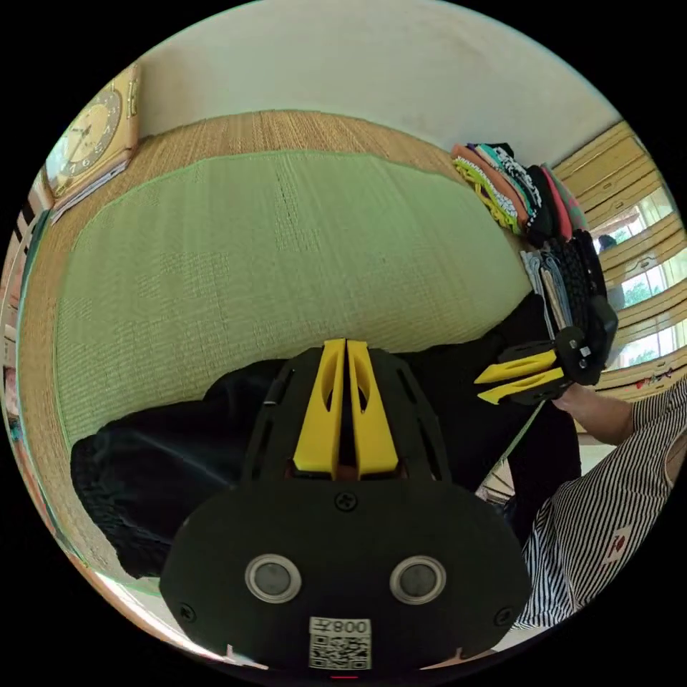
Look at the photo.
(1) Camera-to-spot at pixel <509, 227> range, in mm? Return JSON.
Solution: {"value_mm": 599}
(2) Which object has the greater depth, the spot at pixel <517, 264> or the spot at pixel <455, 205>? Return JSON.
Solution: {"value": "spot at pixel <517, 264>"}
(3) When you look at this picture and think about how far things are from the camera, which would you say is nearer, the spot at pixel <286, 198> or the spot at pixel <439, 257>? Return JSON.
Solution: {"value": "spot at pixel <286, 198>"}
